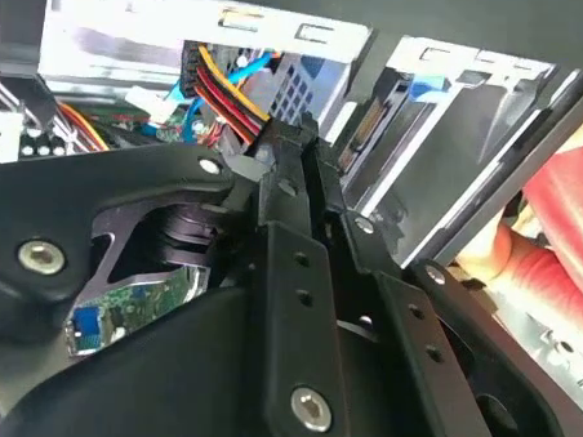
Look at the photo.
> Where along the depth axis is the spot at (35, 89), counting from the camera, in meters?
0.162 meters
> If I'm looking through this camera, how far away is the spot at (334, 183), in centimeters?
14.4 centimeters
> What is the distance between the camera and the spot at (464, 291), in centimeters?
12.4 centimeters
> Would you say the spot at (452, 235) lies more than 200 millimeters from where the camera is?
Yes
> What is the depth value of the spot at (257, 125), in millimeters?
178 millimeters
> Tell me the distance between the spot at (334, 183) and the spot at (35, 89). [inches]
4.1 inches
